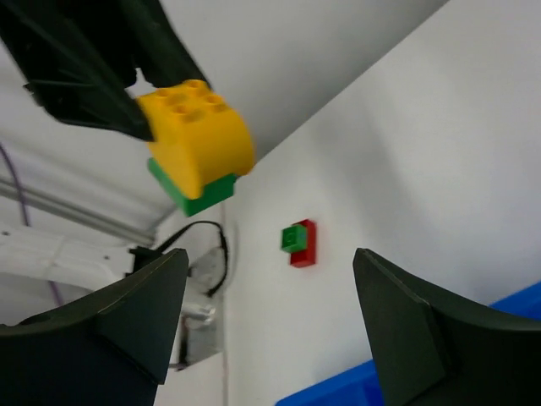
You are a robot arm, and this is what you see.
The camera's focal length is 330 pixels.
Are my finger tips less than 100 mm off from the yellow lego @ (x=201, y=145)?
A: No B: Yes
B
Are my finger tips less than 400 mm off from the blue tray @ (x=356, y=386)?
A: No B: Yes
B
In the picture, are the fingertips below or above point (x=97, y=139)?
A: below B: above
A
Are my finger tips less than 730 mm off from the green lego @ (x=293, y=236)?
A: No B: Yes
B
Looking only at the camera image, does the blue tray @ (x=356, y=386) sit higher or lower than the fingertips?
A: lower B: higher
A
